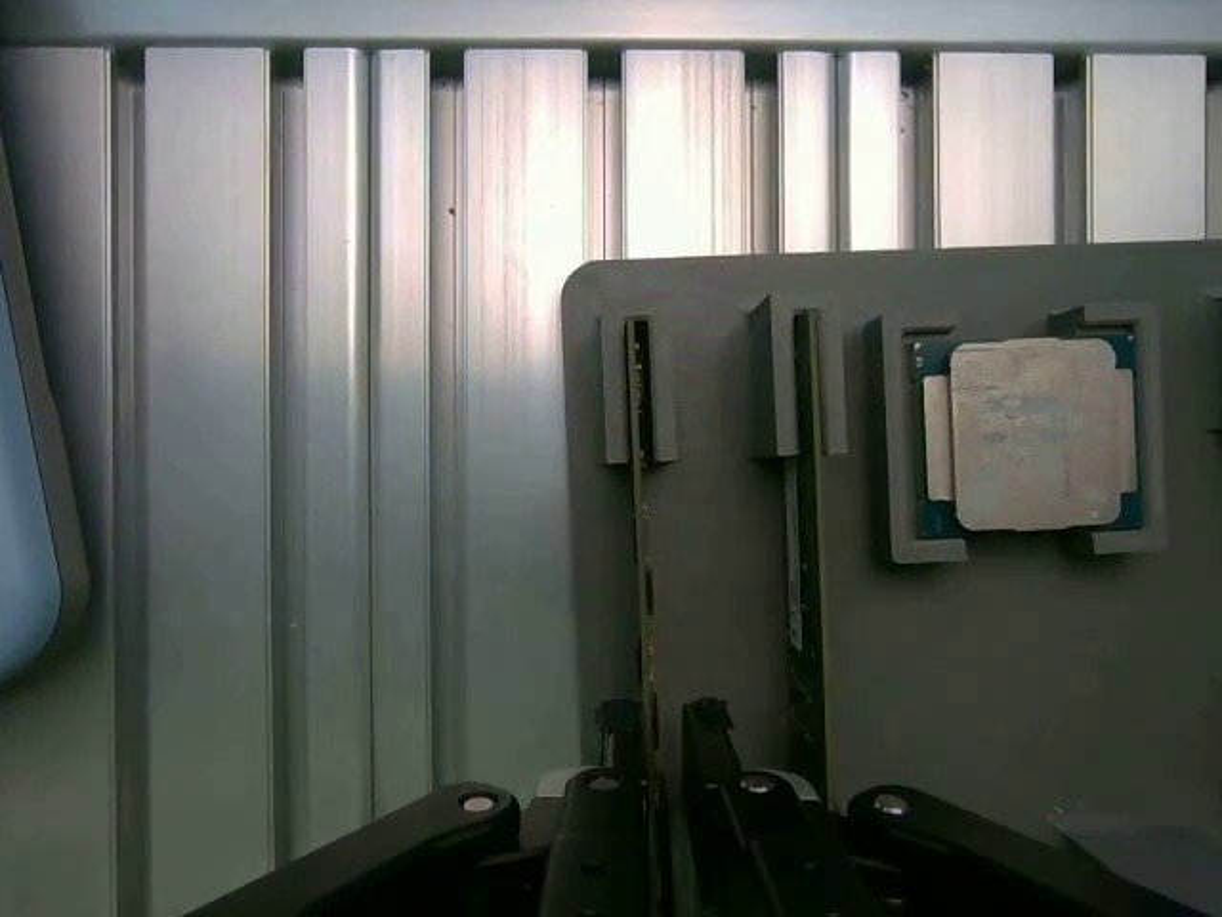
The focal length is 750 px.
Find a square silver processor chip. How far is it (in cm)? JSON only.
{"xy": [1041, 415], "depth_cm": 16.8}
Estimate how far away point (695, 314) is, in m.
0.182
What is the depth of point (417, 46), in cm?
19.2
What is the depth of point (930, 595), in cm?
18.1
